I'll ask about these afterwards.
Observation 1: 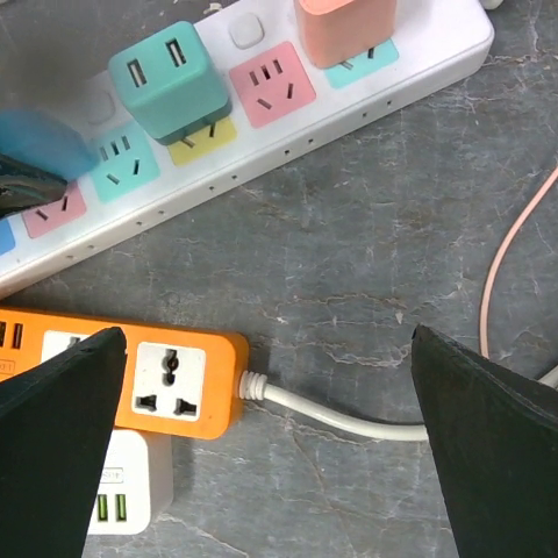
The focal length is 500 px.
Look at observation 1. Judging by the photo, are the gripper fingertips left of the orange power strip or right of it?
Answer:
right
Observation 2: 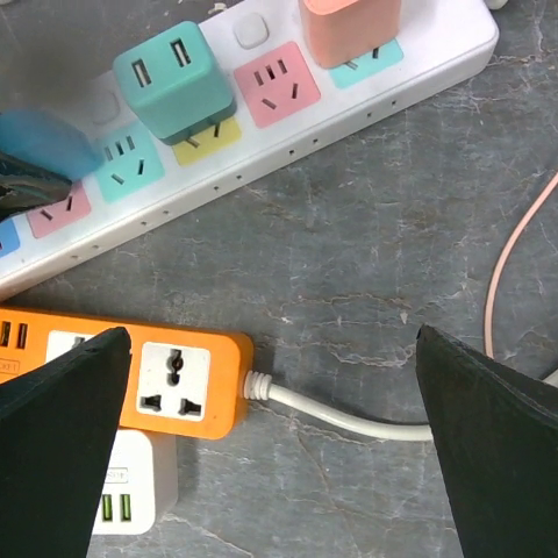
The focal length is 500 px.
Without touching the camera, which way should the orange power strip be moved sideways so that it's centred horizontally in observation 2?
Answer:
right
